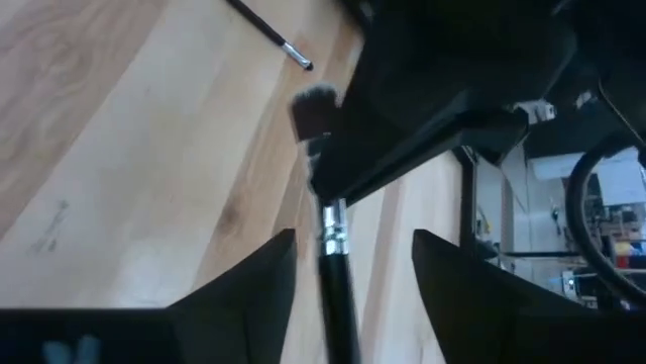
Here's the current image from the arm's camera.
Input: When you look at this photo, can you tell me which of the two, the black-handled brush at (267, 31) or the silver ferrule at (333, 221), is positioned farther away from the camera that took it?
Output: the black-handled brush
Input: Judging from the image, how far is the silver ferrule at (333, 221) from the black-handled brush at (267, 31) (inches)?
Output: 9.0 inches
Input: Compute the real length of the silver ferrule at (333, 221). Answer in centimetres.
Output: 1.6 centimetres
